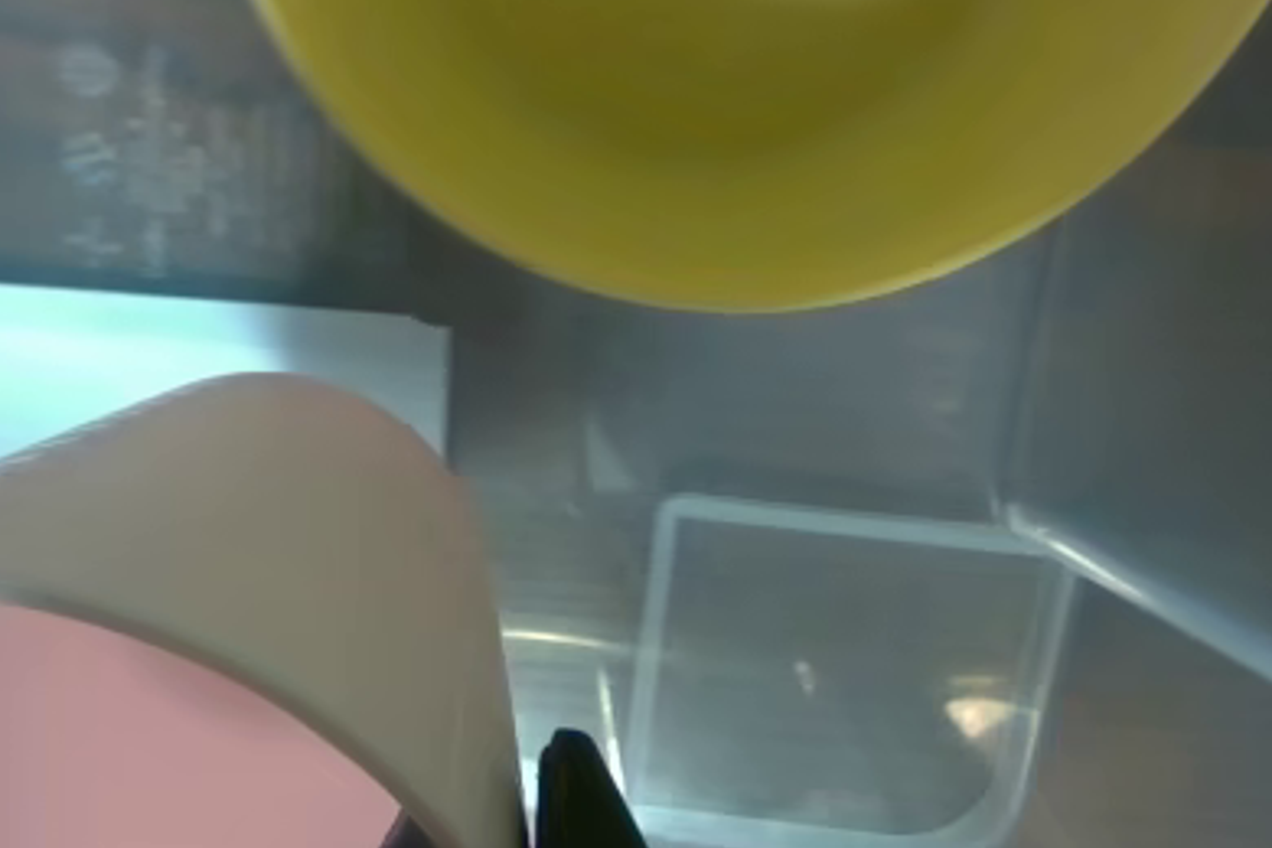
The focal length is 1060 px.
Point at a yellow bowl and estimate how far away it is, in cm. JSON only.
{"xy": [745, 76], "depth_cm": 16.9}
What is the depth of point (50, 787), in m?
0.128
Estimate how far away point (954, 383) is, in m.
0.189
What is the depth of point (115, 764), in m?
0.133
